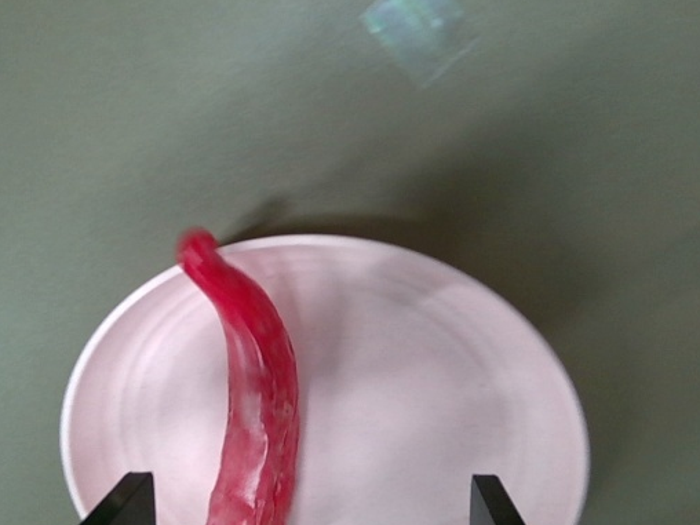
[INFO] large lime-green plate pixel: Not visible
[INFO] pixel of the pink plate: column 454, row 376
